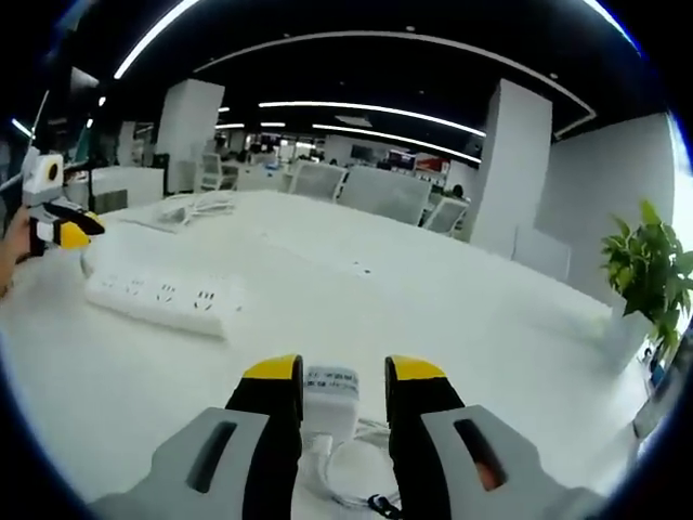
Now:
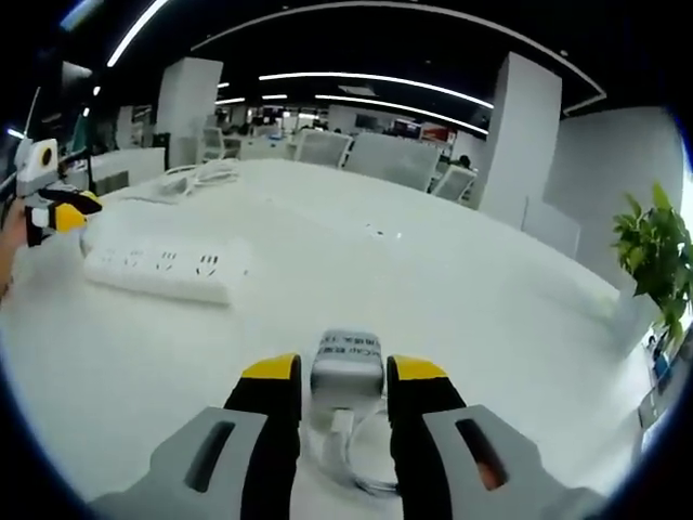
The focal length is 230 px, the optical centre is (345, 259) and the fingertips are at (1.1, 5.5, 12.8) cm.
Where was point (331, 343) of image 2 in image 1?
[313, 378]
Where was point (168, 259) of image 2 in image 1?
[167, 291]
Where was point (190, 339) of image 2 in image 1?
[187, 367]
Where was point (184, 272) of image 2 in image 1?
[183, 305]
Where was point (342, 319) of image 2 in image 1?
[327, 353]
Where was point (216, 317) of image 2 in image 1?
[211, 349]
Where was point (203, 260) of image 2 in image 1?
[200, 296]
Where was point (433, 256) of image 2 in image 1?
[419, 292]
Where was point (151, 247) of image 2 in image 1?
[151, 278]
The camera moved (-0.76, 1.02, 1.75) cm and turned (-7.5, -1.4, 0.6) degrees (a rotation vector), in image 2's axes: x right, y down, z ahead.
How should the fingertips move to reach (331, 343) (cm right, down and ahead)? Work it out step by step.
In image 1: (313, 378)
Lens distortion: too large to triangulate
Depth by eye ≈ 10.7 cm
Right of the camera ≈ -0.7 cm
Down from the camera ≈ 4.1 cm
Offset = (right, down, depth) - fingertips = (-0.7, 4.1, 10.7) - (1.1, 5.5, 12.8) = (-1.8, -1.4, -2.1) cm
If I closed now, would that point be between the fingertips? maybe
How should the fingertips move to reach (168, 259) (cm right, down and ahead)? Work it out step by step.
In image 1: (167, 291)
Lens distortion: too large to triangulate
Depth by eye ≈ 16.7 cm
Right of the camera ≈ -16.4 cm
Down from the camera ≈ 0.0 cm
Offset = (right, down, depth) - fingertips = (-16.4, 0.0, 16.7) - (1.1, 5.5, 12.8) = (-17.5, -5.5, 3.9) cm
If I closed now, would that point be between the fingertips? no
